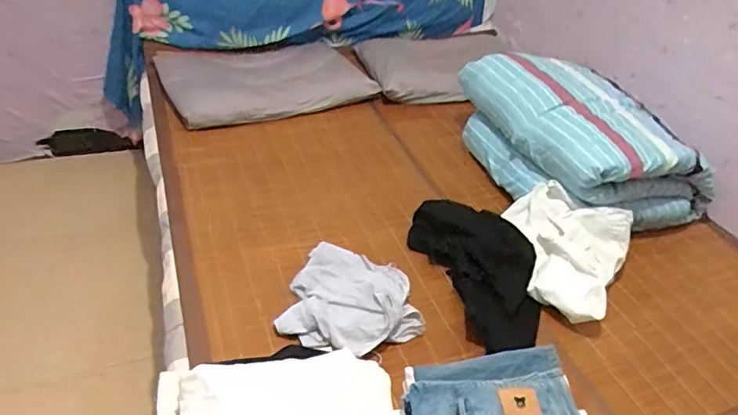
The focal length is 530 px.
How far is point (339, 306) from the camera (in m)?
1.126
